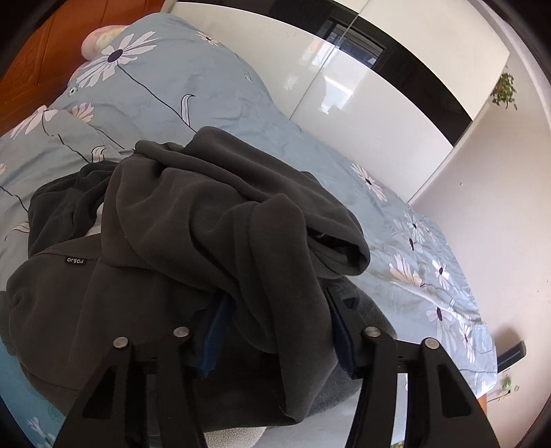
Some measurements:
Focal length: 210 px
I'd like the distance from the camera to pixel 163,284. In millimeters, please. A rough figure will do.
120

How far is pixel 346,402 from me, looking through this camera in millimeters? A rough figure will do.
199

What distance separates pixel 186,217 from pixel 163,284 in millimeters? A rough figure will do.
47

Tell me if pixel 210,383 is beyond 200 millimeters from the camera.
No

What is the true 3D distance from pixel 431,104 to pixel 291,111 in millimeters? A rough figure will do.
3495

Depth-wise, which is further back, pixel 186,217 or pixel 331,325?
pixel 186,217

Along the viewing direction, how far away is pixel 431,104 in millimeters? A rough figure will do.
2450

